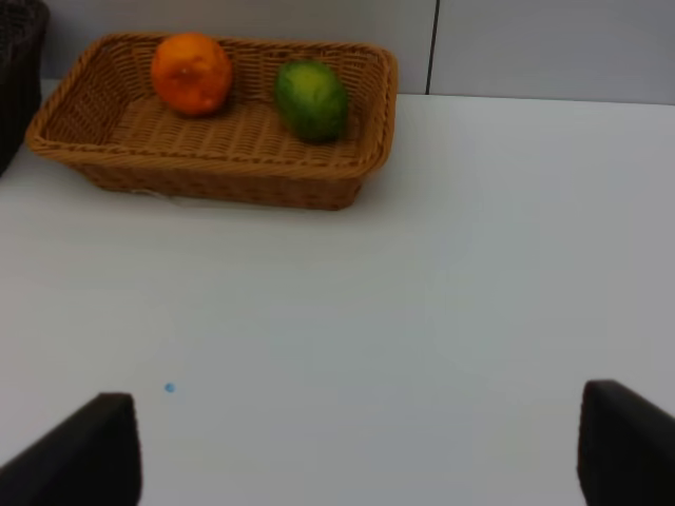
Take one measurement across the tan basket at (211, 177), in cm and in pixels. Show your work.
True span ≈ 29.4 cm
Opposite edges: (41, 108), (393, 129)
Apparent span = √((393 - 41)² + (129 - 108)²) = 353 px
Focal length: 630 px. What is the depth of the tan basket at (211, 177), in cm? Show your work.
Depth = focal length × true span / apparent span = 630 × 29.4 / 353 = 52.5 cm
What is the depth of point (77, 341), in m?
0.456
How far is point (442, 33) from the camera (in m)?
0.613
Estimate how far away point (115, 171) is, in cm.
52.7
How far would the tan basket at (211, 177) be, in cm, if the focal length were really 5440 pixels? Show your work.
Depth = focal length × true span / apparent span = 5440 × 29.4 / 353 = 453.1 cm
